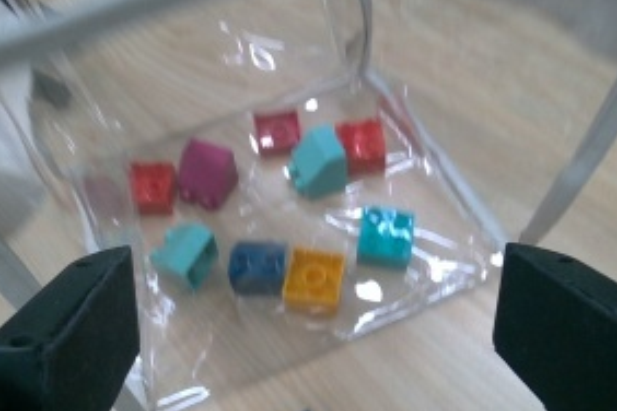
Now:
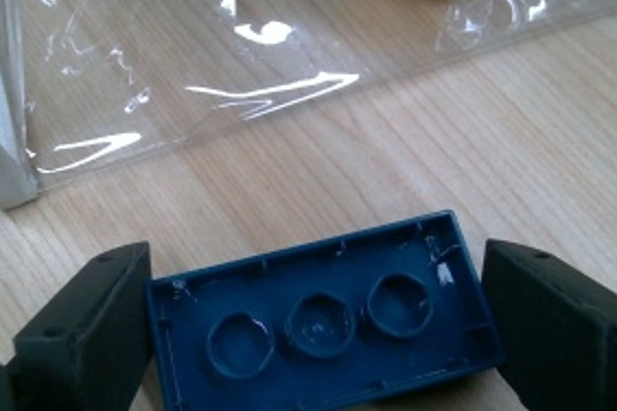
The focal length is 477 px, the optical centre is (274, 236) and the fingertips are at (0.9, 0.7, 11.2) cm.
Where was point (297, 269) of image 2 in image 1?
out of view
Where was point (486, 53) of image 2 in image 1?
[351, 342]
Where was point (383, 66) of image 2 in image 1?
[303, 350]
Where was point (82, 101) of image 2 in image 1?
[171, 376]
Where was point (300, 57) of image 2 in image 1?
[265, 348]
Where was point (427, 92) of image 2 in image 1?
[323, 363]
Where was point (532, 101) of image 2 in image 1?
[371, 365]
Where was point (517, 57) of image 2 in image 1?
[364, 343]
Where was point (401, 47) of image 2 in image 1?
[311, 339]
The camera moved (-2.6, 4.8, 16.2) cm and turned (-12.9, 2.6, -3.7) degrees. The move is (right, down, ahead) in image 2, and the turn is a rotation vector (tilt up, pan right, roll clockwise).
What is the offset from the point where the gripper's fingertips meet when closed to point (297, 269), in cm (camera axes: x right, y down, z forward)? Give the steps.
Match in image 1: out of view, so can't triangulate
Depth ≈ 9.6 cm
Right of the camera = (x − centre x) × depth / focal length = (297 − 274) × 9.6 / 477 = 0.5 cm
Down from the camera = (y − centre y) × depth / focal length = (269 − 236) × 9.6 / 477 = 0.7 cm
From the fingertips = (right, down, depth) − fingertips = (0.5, 0.7, 9.6) − (0.9, 0.7, 11.2) = (-0.4, 0.0, -1.6) cm
Would closing now pinch that exact spot? yes
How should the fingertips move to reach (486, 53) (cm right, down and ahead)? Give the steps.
Match in image 1: (351, 342)
Lens distortion: small
With the camera's turn undone = (351, 342) rotated by (12.9, -2.6, 3.7) degrees = (324, 237)
Parallax in y = 237 − 53 = 184 px
Pixels from centre = 237 − 236 = 1 px
Depth = (focal length × move down − pixels from centre × move ahead) / parallax = (477 × 4.8 − 1 × 16.2) / 184 = (2289.6 − 16.2) / 184 = 2273.4 / 184 = 12.4 cm
Right of the camera = (x − centre x) × depth / focal length = (486 − 274) × 12.4 / 477 = 5.5 cm
Down from the camera = (y − centre y) × depth / focal length = (53 − 236) × 12.4 / 477 = -4.8 cm
From the fingertips = (right, down, depth) − fingertips = (5.5, -4.8, 12.4) − (0.9, 0.7, 11.2) = (4.6, -5.5, 1.2) cm
Would closing now pinch that exact spot? no
